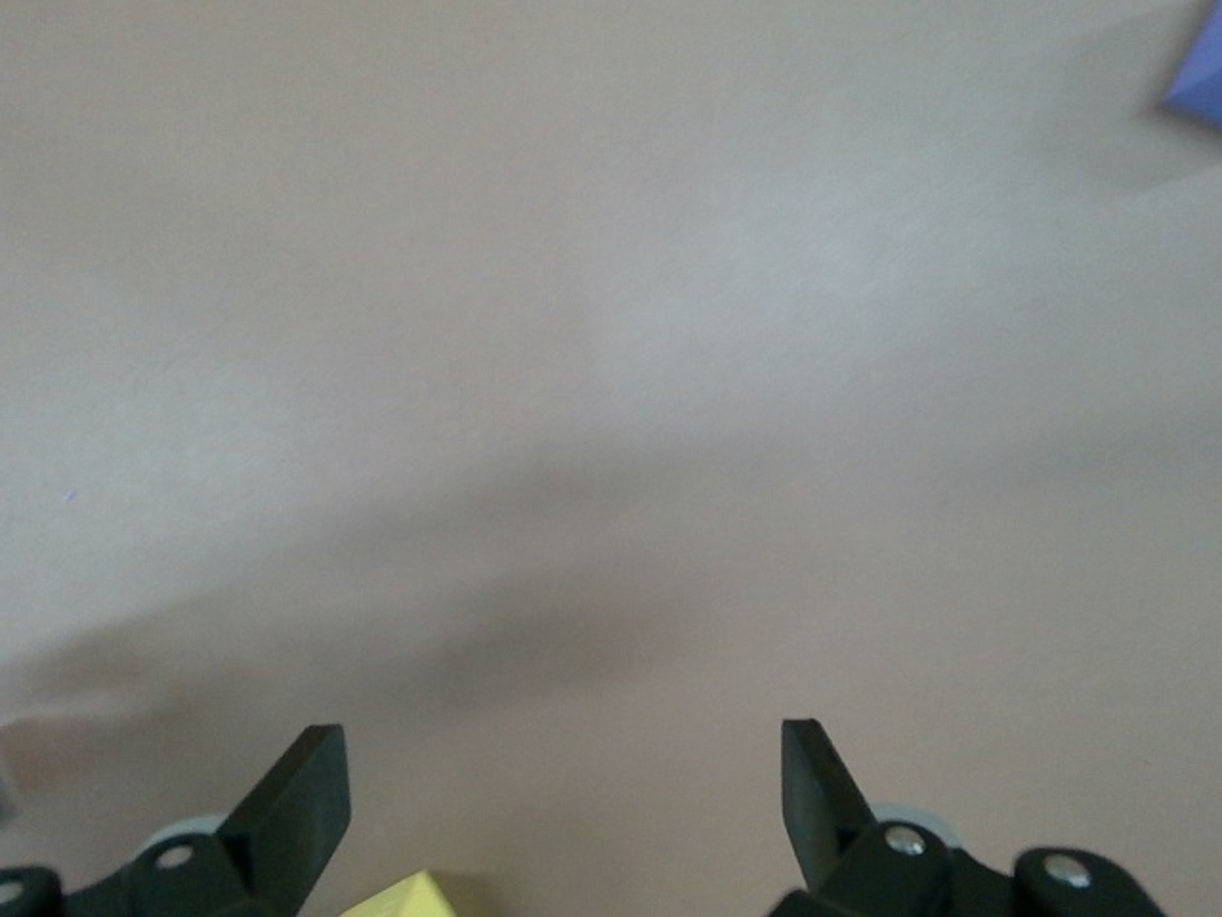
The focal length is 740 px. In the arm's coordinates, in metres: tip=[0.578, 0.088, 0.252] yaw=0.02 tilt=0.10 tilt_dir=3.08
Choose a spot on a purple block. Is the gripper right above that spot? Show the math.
Purple block: pixel (1194, 94)
Spot straight below the gripper: (638, 518)
Gap right in the image ≈ 0.269 m
Gap up in the image ≈ 0.212 m
Image right, in the arm's axes = (cos(yaw), sin(yaw)) = (cos(0.02), sin(0.02)) = (1.000, 0.020)
Image up, in the arm's axes = (-sin(yaw), cos(yaw)) = (-0.020, 1.000)
Move = gap right · image right + gap up · image up = 0.269 · (1.000, 0.020) + 0.212 · (-0.020, 1.000) = (0.265, 0.217) m
Goal = tip + move = (0.578, 0.088) + (0.265, 0.217) = (0.843, 0.305) m
Length of the move = √(0.265² + 0.217²) = 0.343 m
Lined up (within 0.02 m)? 0.343 ≥ 0.02, so no
